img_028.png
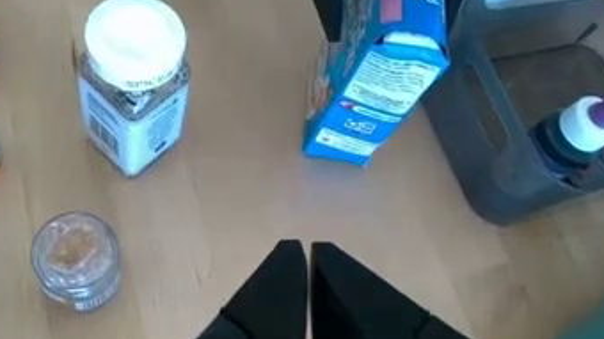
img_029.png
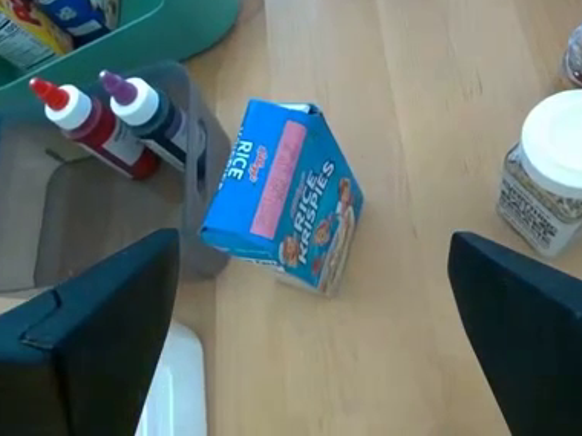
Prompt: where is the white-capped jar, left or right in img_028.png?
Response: left

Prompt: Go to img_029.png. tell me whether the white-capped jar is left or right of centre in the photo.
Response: right

